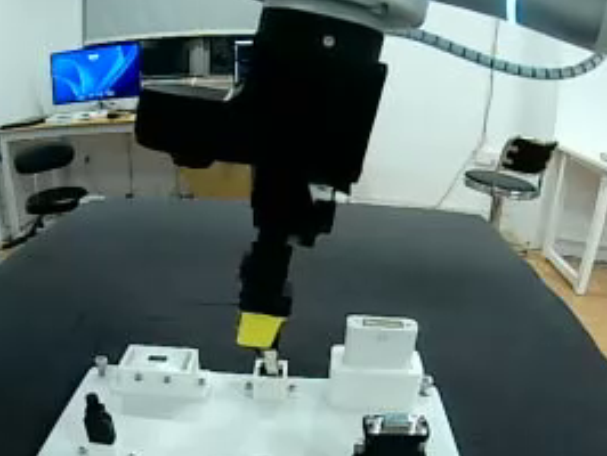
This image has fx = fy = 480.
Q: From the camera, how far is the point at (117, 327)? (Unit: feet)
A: The distance from the camera to the point at (117, 327) is 1.3 ft.
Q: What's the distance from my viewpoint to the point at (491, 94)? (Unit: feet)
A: The distance between the lens and the point at (491, 94) is 9.1 ft.
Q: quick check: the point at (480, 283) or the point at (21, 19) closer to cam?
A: Between the point at (480, 283) and the point at (21, 19), the one closer to the camera is the point at (480, 283).
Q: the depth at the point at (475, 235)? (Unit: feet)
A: From the viewpoint of this photo, the point at (475, 235) is 2.3 ft away.
